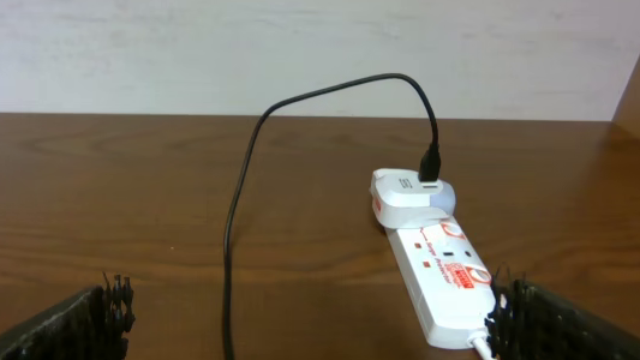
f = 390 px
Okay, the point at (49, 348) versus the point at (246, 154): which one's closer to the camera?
The point at (49, 348).

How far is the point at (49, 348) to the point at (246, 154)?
43.4 cm.

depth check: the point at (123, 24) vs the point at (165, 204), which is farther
The point at (123, 24).

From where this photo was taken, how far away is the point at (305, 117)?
60.1 cm.

